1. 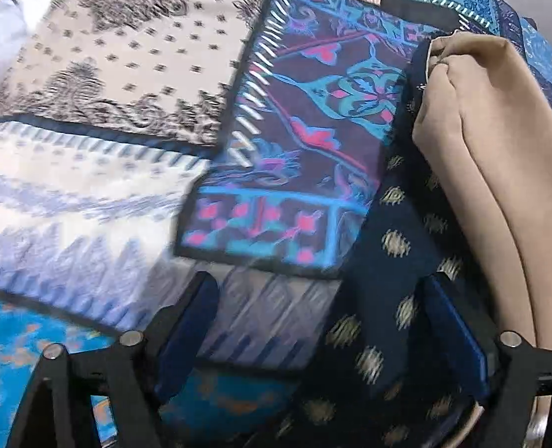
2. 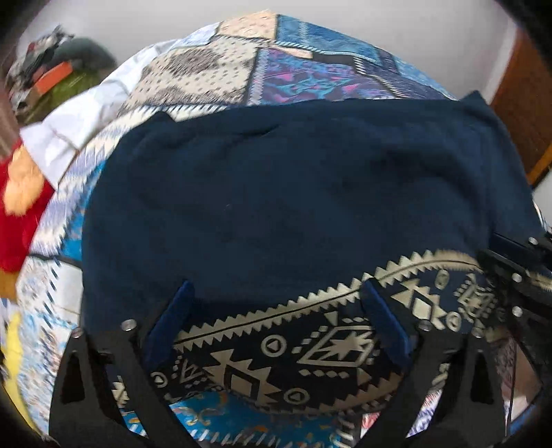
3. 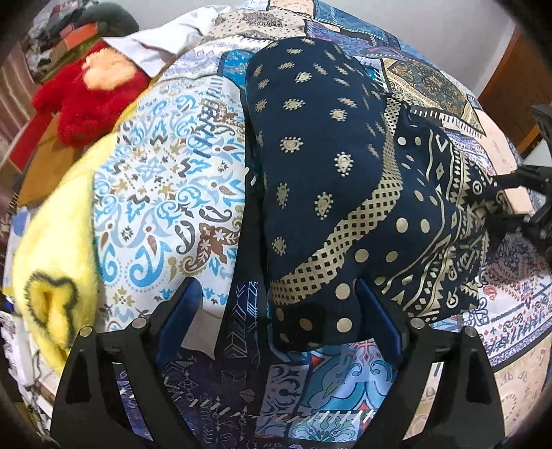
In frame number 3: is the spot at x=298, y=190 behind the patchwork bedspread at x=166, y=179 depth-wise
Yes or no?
no

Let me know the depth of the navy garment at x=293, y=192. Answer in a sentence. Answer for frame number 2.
It's 4.6 in away.

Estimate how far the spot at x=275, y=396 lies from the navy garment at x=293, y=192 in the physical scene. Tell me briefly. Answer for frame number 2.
Close to 4.3 in.

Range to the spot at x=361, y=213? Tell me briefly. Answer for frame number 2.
Somewhere near 4.6 in.

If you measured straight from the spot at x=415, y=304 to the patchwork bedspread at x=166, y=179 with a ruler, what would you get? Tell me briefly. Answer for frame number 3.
Close to 7.6 in.

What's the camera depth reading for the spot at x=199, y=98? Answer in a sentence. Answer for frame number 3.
The camera is 6.0 in from the spot at x=199, y=98.

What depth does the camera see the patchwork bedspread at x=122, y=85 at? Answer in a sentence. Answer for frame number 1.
It's about 6.5 in away.

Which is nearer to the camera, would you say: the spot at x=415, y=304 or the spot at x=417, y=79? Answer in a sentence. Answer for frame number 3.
It's the spot at x=415, y=304.

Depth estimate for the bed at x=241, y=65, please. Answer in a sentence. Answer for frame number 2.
I'd estimate 11.3 in.

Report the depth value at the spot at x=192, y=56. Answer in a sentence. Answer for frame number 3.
The spot at x=192, y=56 sits about 9.5 in away.

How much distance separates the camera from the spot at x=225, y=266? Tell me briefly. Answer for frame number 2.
4.2 in.

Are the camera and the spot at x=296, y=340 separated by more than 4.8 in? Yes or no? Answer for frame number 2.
no

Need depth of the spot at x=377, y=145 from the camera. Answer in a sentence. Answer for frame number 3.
I'd say 4.1 in.

